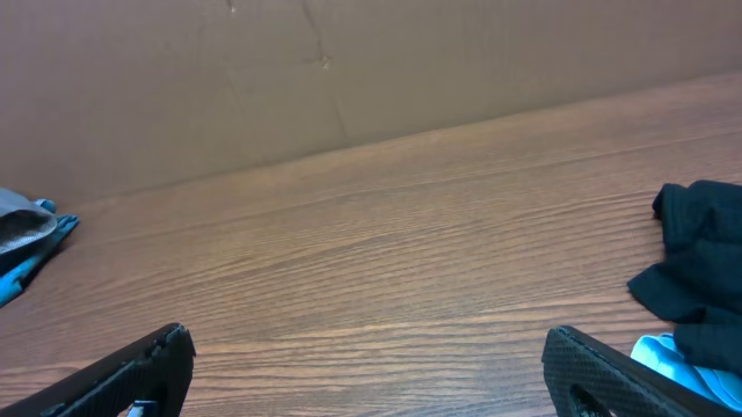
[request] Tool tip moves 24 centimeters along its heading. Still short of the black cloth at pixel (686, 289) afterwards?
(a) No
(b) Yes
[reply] a
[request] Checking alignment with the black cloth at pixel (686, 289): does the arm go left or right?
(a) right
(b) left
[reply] a
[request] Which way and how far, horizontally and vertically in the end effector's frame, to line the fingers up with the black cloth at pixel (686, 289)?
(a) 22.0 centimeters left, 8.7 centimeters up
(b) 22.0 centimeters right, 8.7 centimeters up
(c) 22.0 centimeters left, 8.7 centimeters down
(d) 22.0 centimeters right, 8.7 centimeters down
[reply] d
